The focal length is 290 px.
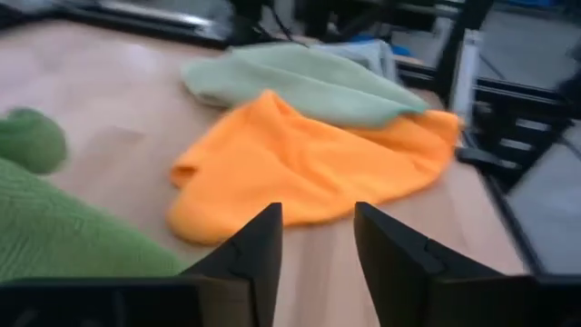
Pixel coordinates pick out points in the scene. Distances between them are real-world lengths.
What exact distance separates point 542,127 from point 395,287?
24.21 inches

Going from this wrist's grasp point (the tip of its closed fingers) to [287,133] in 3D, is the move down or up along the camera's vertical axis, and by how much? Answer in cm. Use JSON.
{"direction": "up", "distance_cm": 5.3}

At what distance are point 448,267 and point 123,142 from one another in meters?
0.32

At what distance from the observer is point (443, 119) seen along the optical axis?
0.34 metres

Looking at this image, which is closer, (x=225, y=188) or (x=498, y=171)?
(x=225, y=188)

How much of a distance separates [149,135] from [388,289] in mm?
304

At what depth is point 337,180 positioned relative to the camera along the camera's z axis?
284 millimetres

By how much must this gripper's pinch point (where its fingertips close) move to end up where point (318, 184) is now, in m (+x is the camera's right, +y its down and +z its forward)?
(0.014, -0.001, 0.171)

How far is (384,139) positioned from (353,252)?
0.15 metres

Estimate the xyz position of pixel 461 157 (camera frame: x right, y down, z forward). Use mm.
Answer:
(203, -10, 351)

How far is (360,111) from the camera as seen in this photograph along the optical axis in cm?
33.7

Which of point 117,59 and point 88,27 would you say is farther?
point 88,27

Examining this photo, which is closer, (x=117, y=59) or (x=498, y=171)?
(x=498, y=171)

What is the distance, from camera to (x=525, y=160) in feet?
1.80

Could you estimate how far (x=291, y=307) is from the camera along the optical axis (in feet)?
0.63

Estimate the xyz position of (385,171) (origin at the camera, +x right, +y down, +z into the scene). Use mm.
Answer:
(96, 5, 304)

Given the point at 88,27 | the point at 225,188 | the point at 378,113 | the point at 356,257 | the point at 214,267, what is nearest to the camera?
the point at 214,267

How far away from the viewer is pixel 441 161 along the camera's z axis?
0.33 m

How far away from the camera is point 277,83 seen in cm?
36.6

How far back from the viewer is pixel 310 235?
239 mm

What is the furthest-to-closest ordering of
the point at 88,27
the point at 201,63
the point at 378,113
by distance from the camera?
1. the point at 88,27
2. the point at 201,63
3. the point at 378,113

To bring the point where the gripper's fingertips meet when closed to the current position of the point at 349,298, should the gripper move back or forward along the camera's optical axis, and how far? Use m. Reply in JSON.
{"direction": "forward", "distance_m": 0.092}

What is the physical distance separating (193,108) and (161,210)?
170 mm

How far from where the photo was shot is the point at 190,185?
9.88 inches

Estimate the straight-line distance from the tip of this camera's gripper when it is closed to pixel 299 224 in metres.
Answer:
0.14

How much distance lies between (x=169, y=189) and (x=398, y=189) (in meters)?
0.22

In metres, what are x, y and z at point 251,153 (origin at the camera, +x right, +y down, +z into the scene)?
(-0.041, -0.013, 0.293)
